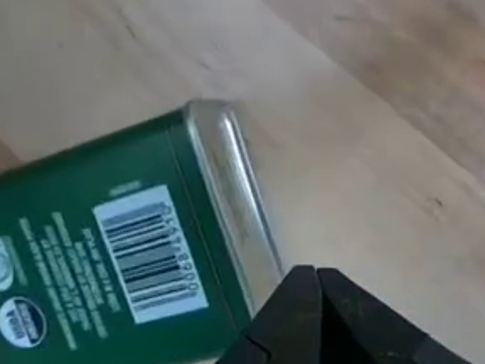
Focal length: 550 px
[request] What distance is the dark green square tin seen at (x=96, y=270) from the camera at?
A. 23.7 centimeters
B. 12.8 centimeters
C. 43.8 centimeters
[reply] B. 12.8 centimeters
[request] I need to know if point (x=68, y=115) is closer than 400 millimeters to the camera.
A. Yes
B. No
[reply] A. Yes
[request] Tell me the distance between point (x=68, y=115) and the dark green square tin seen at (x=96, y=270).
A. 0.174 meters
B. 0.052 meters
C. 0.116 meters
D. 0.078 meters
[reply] B. 0.052 meters
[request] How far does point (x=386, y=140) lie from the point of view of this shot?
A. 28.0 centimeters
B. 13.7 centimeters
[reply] B. 13.7 centimeters
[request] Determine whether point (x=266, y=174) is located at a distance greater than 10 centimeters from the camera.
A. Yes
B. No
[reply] A. Yes
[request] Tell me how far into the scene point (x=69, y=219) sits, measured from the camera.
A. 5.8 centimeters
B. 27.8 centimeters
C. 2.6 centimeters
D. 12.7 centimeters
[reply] D. 12.7 centimeters
